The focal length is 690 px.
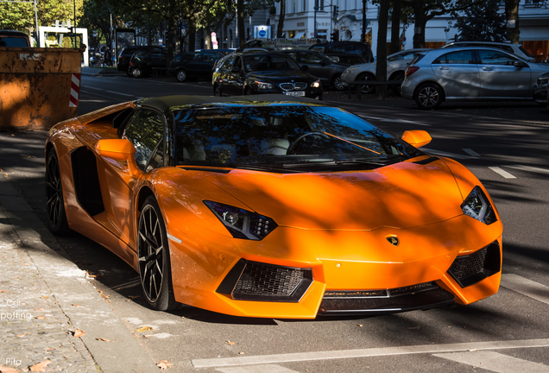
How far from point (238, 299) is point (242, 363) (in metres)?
0.32

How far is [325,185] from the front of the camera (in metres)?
3.75

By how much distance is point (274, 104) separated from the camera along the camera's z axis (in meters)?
4.75

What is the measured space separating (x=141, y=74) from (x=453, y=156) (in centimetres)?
3367

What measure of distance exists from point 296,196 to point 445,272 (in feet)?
2.78

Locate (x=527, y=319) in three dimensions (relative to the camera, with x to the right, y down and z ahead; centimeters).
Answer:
(140, 73, 381)

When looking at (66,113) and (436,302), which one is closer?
(436,302)

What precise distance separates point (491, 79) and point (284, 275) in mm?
16239

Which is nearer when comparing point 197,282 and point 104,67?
point 197,282

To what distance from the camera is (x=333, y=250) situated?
3.29 meters

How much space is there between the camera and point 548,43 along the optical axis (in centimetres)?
5434

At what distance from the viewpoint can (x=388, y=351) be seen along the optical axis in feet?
11.0

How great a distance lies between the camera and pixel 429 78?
18.2 metres

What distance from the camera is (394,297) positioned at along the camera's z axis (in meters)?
3.39

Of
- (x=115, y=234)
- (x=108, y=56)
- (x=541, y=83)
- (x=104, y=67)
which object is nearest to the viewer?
(x=115, y=234)

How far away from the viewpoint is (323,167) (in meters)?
4.10

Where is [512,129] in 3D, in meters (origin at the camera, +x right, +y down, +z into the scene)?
(4.72, -1.14, 13.71)

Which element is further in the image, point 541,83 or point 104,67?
point 104,67

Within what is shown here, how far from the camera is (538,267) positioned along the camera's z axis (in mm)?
4824

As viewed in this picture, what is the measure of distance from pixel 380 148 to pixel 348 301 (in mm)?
1505

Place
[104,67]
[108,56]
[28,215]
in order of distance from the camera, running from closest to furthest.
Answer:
[28,215], [104,67], [108,56]

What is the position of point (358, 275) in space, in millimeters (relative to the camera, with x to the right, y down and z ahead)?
(401, 426, 3289)

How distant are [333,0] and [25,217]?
69.1 metres
